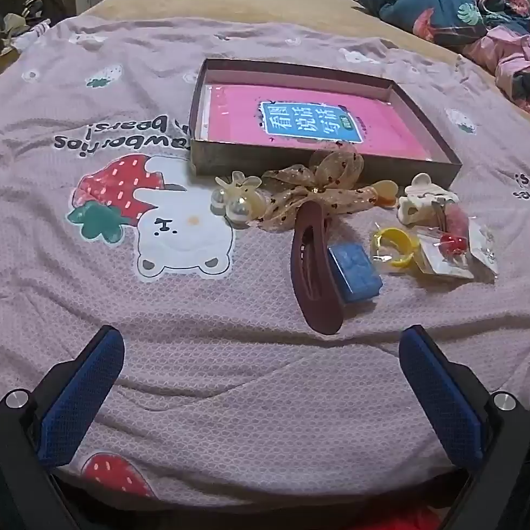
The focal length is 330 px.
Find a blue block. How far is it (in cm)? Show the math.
Location: (355, 273)
Edges: (343, 242), (366, 301)
Apparent span = sqrt((366 - 343)**2 + (301 - 242)**2) = 63 px
Physical span ~ 4.7 cm
Distance = focal length * physical span / apparent span = 330 * 4.7 / 63 = 24.6 cm
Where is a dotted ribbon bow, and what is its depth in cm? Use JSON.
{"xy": [314, 186], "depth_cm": 29.6}
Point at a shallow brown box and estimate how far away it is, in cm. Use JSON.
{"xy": [206, 159], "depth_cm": 30.4}
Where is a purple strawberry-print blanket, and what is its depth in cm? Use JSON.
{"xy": [16, 283], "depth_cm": 21.2}
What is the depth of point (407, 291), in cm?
25.0
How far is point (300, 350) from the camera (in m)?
0.212
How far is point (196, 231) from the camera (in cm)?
26.4
